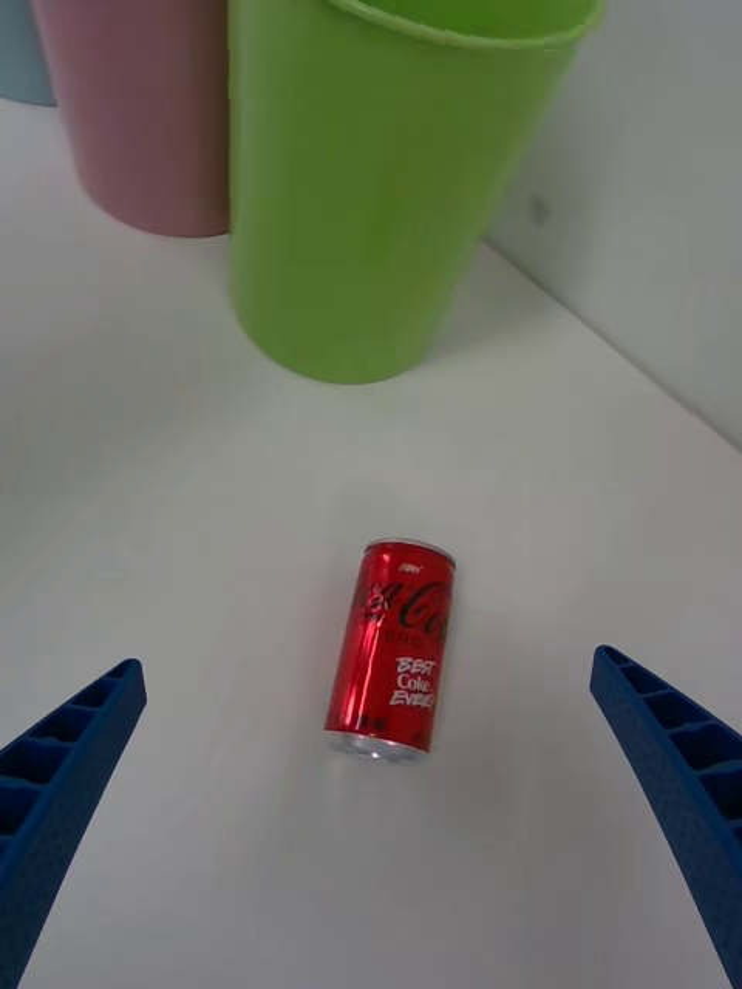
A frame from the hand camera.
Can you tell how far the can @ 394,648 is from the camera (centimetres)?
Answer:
28.9
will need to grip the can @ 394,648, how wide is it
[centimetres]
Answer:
5.1
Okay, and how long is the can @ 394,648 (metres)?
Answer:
0.102
